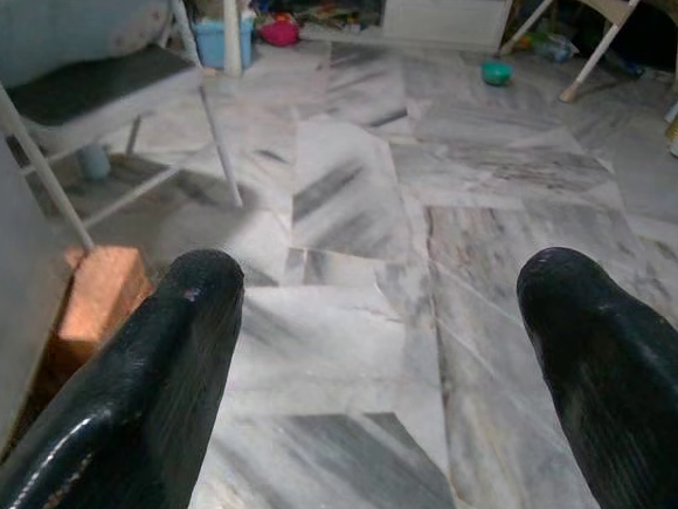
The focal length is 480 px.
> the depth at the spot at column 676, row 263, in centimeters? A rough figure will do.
around 128 cm
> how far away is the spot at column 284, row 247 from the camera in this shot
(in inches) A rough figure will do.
around 47 in
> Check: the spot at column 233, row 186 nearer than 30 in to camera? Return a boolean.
false
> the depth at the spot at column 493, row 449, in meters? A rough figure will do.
around 0.87 m
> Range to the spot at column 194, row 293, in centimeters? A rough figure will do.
around 8 cm
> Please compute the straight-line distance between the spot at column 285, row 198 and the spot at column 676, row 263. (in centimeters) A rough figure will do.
around 108 cm
